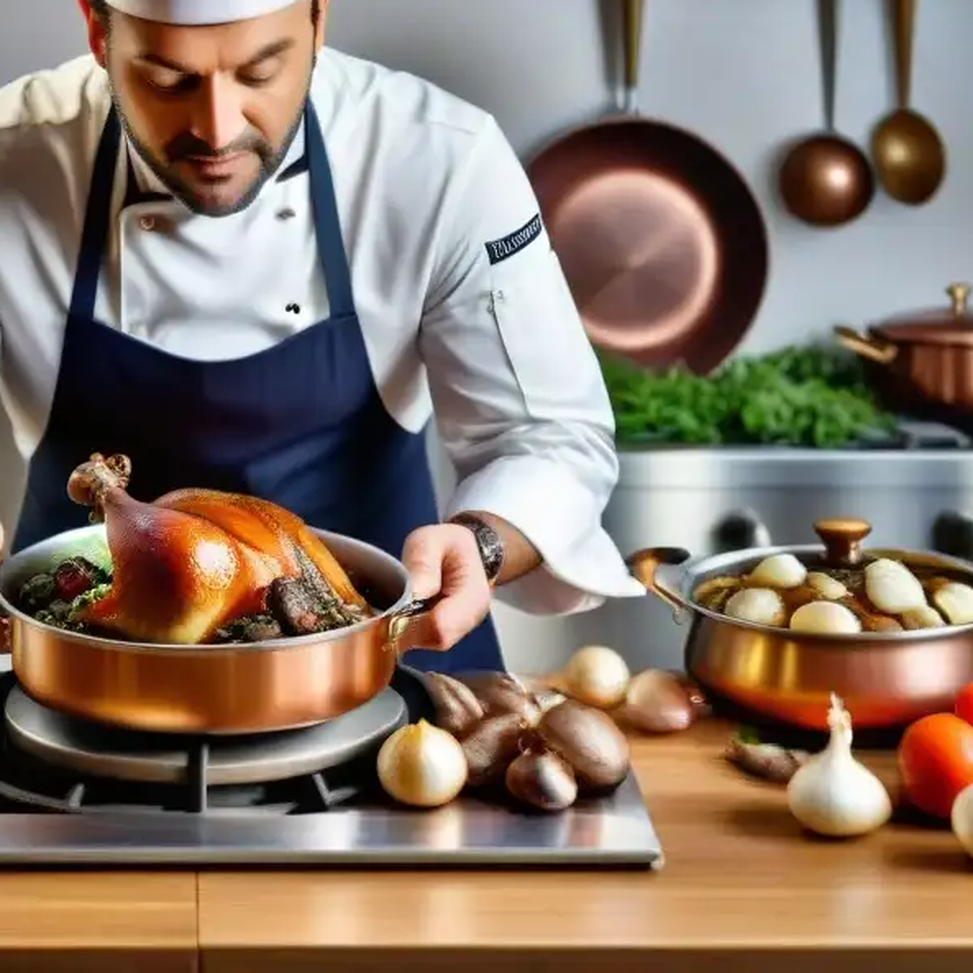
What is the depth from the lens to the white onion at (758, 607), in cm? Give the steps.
Opposite edges: (723, 610), (786, 615)
Actual size across the view ≈ 4.8 cm
Size in pixels = √((786 − 723)² + (615 − 610)²) = 63 px
Focal length ≈ 2110 px
Depth = focal length × actual size ÷ size in pixels = 2110 × 4.8 ÷ 63 = 160.8 cm
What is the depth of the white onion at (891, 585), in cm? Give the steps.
Opposite edges: (864, 589), (924, 589)
Actual size across the view ≈ 4.6 cm
Size in pixels = 924 − 864 = 60 px
Depth = focal length × actual size ÷ size in pixels = 2110 × 4.6 ÷ 60 = 161.8 cm
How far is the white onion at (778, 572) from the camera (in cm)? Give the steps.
Opposite edges: (751, 571), (808, 571)
Actual size across the view ≈ 4.5 cm
Size in pixels = 808 − 751 = 57 px
Depth = focal length × actual size ÷ size in pixels = 2110 × 4.5 ÷ 57 = 166.6 cm
